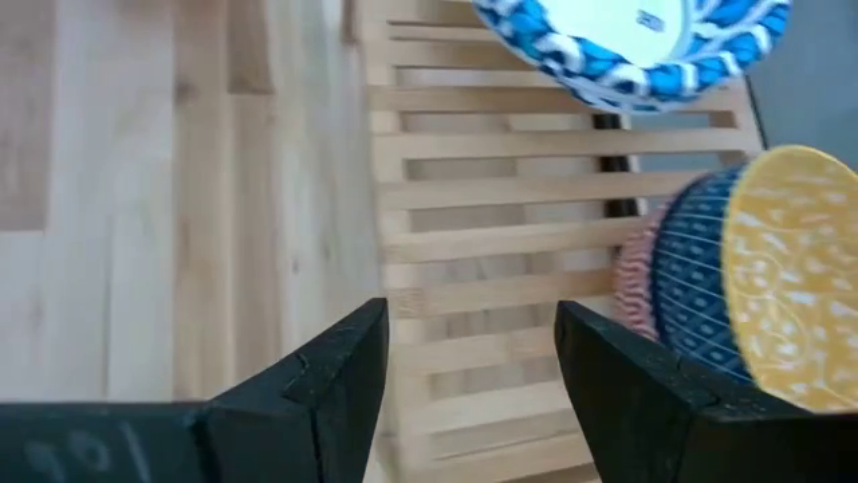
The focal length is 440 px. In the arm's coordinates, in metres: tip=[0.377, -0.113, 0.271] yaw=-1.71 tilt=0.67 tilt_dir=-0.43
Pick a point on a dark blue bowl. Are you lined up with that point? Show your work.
Dark blue bowl: at (691, 270)
Spot straight below the gripper: (407, 342)
Error right in the picture ≈ 0.094 m
Error up in the picture ≈ 0.023 m
Picture right, in the arm's axes = (cos(yaw), sin(yaw)) = (cos(-1.71), sin(-1.71)) = (-0.139, -0.990)
Picture up, in the arm's axes = (-sin(yaw), cos(yaw)) = (0.990, -0.139)
Move = error right * picture right + error up * picture up = 0.094 * (-0.139, -0.990) + 0.023 * (0.990, -0.139) = (0.010, -0.096) m
New position = tip + move = (0.377, -0.113) + (0.010, -0.096) = (0.387, -0.209) m
Distance to move = sqrt(0.010^2 + (-0.096)^2) = 0.097 m
Lined up (within 0.02 m)? 0.097 >= 0.02, so no
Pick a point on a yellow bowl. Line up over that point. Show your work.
Yellow bowl: at (798, 270)
Spot straight below the gripper: (407, 342)
Error right in the picture ≈ 0.181 m
Error up in the picture ≈ 0.033 m
Picture right, in the arm's axes = (cos(yaw), sin(yaw)) = (cos(-1.71), sin(-1.71)) = (-0.139, -0.990)
Picture up, in the arm's axes = (-sin(yaw), cos(yaw)) = (0.990, -0.139)
Move = error right * picture right + error up * picture up = 0.181 * (-0.139, -0.990) + 0.033 * (0.990, -0.139) = (0.008, -0.184) m
New position = tip + move = (0.377, -0.113) + (0.008, -0.184) = (0.385, -0.297) m
Distance to move = sqrt(0.008^2 + (-0.184)^2) = 0.184 m
Lined up before moving (within 0.02 m)? 0.184 >= 0.02, so no
